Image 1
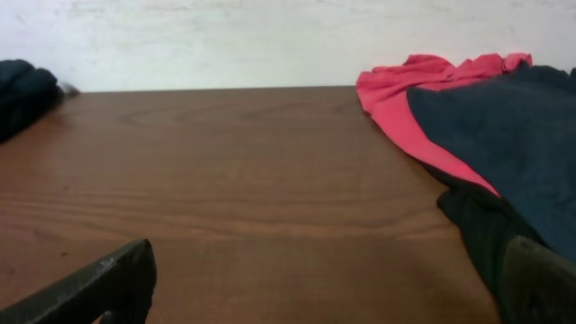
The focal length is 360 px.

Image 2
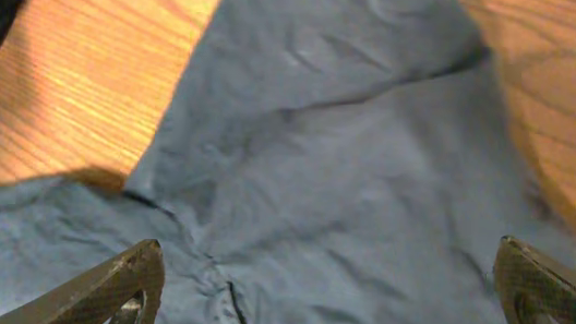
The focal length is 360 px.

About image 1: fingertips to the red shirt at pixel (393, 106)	42.3 cm.
